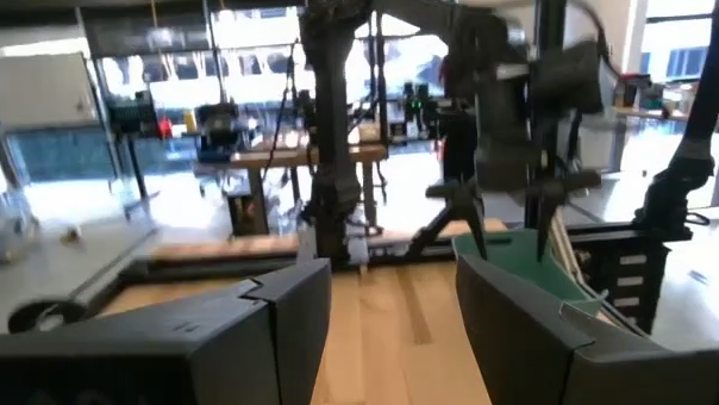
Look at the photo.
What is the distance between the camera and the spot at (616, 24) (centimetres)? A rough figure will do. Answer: The camera is 360 centimetres from the spot at (616, 24).
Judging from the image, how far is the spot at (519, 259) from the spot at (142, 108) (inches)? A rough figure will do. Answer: My estimate is 163 inches.
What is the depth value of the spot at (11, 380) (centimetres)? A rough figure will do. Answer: About 4 centimetres from the camera.
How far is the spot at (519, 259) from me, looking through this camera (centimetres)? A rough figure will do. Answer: The depth is 58 centimetres.
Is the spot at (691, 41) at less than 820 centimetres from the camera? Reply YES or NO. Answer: YES
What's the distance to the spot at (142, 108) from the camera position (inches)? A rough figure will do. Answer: 150 inches.
